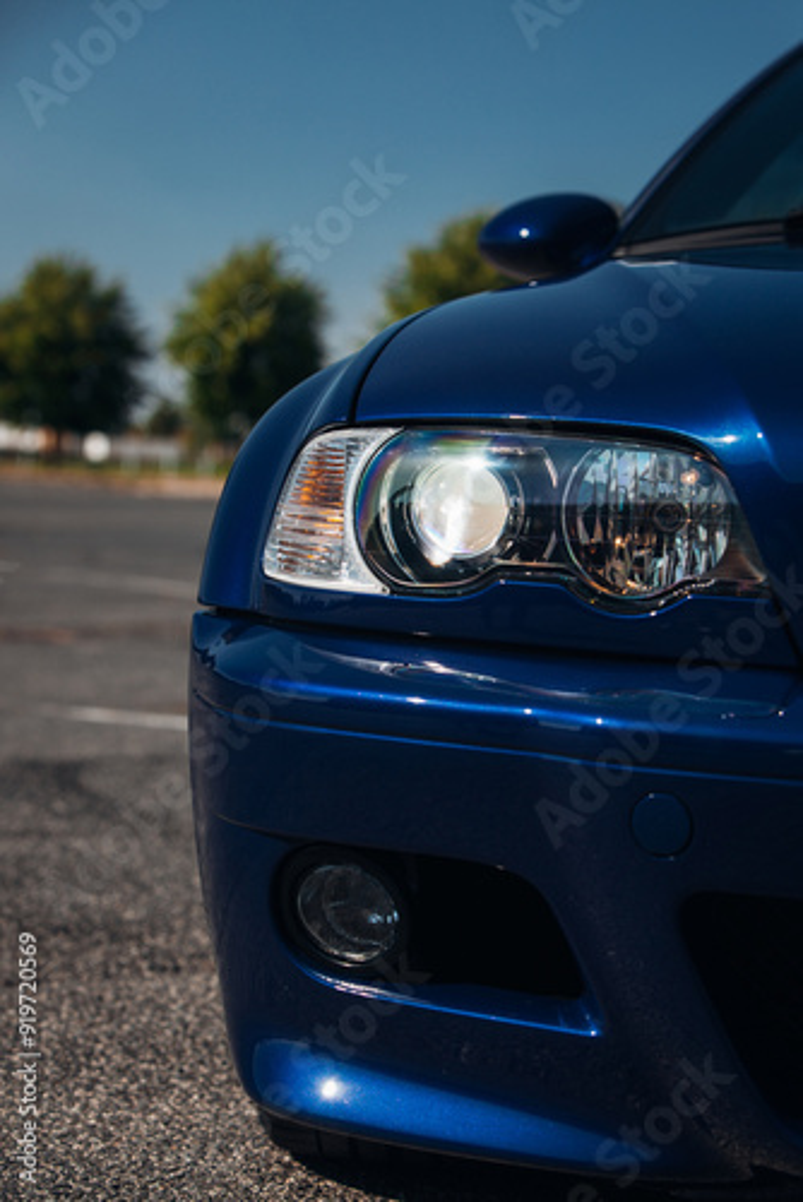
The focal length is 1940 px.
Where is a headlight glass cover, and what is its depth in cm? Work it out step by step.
Location: (508, 515)
Opposite edges: (277, 506), (744, 525)
Span in the image = sqrt((744 - 277)^2 + (525 - 506)^2) = 467 px
Real span: about 48.0 cm
Depth = focal length * real span / span in the image = 1940 * 48.0 / 467 = 199.4 cm
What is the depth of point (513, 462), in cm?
200.6
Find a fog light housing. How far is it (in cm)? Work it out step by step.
Location: (345, 912)
Opposite edges: (296, 871), (397, 950)
Span in the image = sqrt((397 - 296)^2 + (950 - 871)^2) = 128 px
Real span: about 13.4 cm
Depth = focal length * real span / span in the image = 1940 * 13.4 / 128 = 203.1 cm
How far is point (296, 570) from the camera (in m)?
2.06
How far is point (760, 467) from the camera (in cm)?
191.1
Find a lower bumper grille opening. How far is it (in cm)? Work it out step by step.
Location: (486, 929)
Opposite edges: (402, 871), (583, 986)
Span in the image = sqrt((583 - 402)^2 + (986 - 871)^2) = 214 px
Real span: about 22.0 cm
Depth = focal length * real span / span in the image = 1940 * 22.0 / 214 = 199.4 cm
